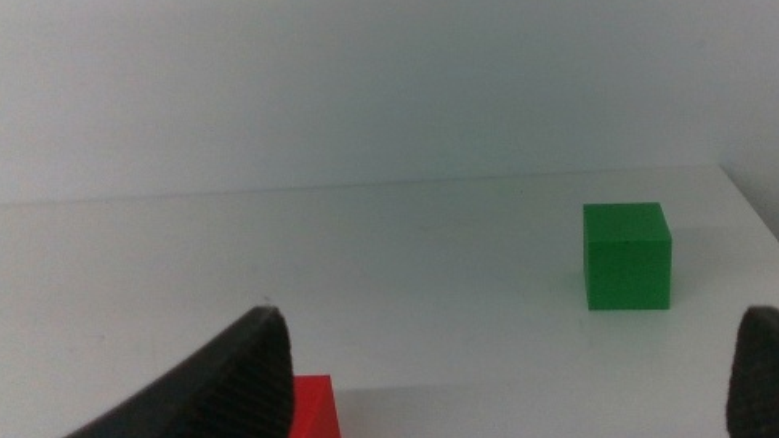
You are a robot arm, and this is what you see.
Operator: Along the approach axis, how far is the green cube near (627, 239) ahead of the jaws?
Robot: 11.6 in
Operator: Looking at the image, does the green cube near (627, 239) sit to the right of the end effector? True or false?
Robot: true
